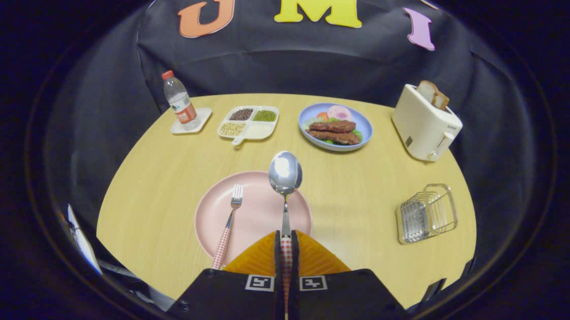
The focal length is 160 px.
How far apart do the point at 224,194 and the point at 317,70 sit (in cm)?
62.3

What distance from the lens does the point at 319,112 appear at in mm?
479

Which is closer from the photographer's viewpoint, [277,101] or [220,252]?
[220,252]

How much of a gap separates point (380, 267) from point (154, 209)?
483 mm

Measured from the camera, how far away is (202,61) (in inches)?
21.28

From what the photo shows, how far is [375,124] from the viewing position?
45.8 centimetres

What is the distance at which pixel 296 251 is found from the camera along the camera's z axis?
4.02 inches

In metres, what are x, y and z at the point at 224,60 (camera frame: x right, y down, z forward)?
(-0.268, -0.500, 0.546)

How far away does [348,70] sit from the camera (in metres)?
0.546

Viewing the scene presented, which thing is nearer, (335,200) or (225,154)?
(335,200)

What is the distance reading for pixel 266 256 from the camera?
94mm

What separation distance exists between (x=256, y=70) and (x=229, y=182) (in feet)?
1.861

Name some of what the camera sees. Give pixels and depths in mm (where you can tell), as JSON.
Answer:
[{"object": "round pink plate", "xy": [259, 219], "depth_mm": 268}, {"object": "pale wooden table", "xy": [162, 179], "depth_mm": 325}, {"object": "red-and-white checked handle", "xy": [229, 225], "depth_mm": 244}, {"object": "shiny metal spoon", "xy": [284, 179]}, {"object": "clear wire cutlery holder", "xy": [426, 214]}]

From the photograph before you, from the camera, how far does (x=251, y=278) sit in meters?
0.062

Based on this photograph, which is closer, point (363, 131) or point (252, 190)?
point (252, 190)

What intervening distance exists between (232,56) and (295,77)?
0.972 feet

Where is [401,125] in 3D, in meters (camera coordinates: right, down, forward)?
(0.353, -0.124, 0.394)

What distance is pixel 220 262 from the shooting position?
177mm
